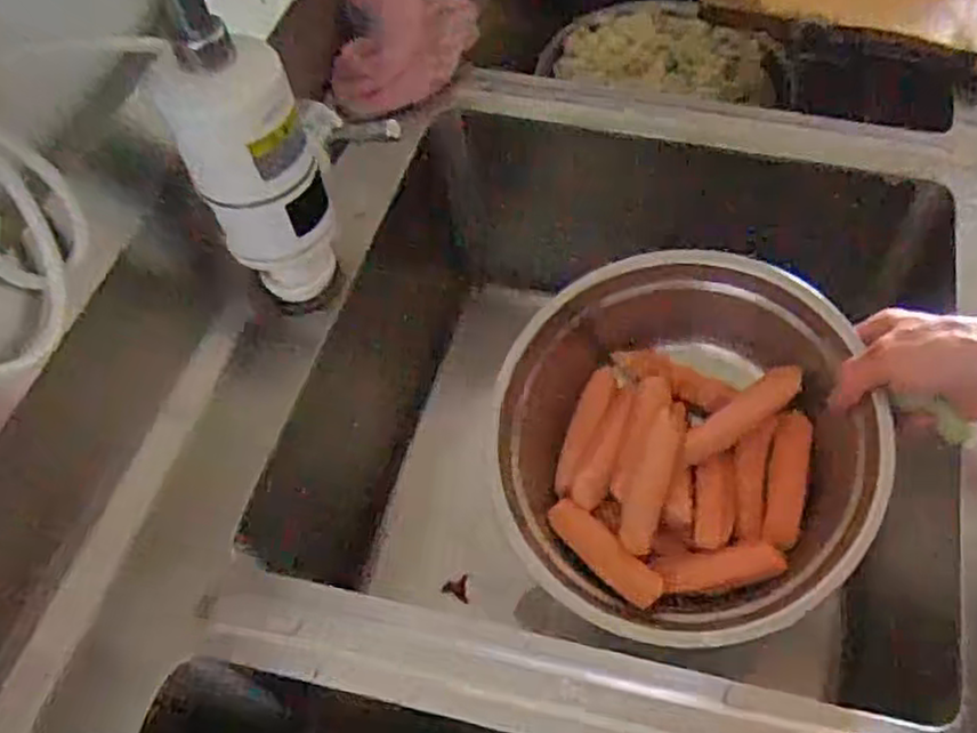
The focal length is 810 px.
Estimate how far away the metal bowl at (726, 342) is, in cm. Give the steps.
Edges: (495, 448), (894, 448)
Real size ≈ 27.1 cm
Apparent size = 894 − 495 = 399 px
Distance = focal length × real size ÷ apparent size = 810 × 27.1 ÷ 399 = 55.0 cm
